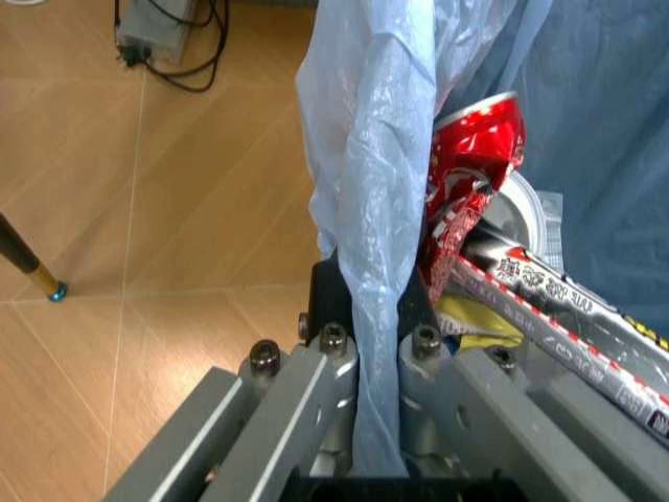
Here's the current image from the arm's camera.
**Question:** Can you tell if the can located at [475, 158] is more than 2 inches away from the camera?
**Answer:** Yes.

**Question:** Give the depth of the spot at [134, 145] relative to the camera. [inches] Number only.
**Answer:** 30.9

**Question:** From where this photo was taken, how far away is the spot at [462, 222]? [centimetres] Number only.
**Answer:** 15.2

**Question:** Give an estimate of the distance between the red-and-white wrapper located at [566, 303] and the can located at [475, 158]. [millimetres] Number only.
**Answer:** 63

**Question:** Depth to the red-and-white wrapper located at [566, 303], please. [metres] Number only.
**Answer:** 0.147

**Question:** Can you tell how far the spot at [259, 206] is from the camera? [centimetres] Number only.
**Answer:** 79.1

